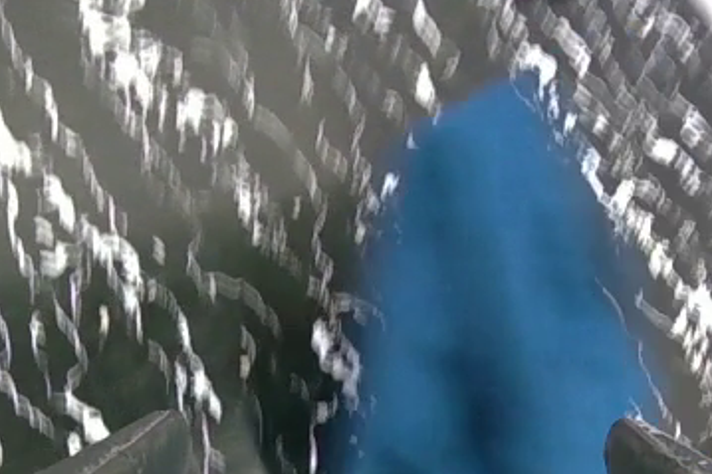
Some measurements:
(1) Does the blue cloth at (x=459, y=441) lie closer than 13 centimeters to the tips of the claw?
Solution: No
